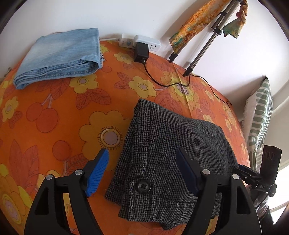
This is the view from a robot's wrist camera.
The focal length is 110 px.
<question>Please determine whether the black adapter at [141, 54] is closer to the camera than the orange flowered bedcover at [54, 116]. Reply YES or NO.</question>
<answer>NO</answer>
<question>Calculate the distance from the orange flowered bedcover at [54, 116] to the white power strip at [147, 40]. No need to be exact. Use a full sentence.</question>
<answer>Going straight from the orange flowered bedcover at [54, 116] to the white power strip at [147, 40] covers 34 cm.</answer>
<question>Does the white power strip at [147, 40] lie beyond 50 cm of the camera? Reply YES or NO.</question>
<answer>NO</answer>
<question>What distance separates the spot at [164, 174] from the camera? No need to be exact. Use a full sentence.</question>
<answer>The spot at [164, 174] is at a depth of 12 cm.</answer>
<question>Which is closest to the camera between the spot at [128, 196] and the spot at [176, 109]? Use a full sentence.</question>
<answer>Checking the spot at [128, 196] against the spot at [176, 109], the one with less depth is the spot at [128, 196].</answer>
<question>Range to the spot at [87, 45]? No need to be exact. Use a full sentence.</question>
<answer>Looking through the camera, the spot at [87, 45] is about 20 cm away.</answer>
